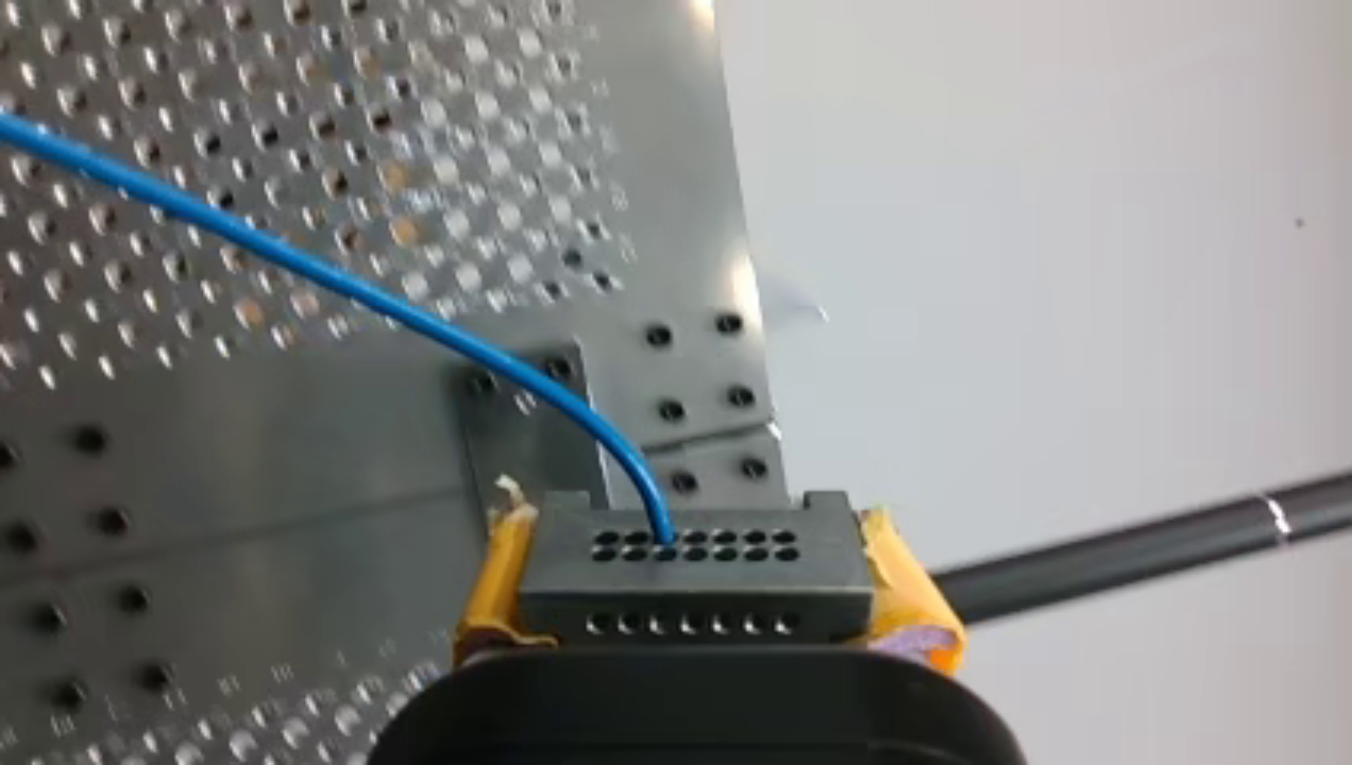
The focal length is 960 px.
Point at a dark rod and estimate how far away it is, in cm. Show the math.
Position in the image: (996, 588)
Edges: (1142, 523), (1155, 575)
Span in the image = √((1155 − 1142)² + (575 − 523)²) = 54 px
True span ≈ 2.6 cm
Depth = focal length × true span ÷ span in the image = 960 × 2.6 ÷ 54 = 46.2 cm
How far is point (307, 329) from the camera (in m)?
0.358
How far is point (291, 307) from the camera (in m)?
0.356
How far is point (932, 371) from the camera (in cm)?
45.2
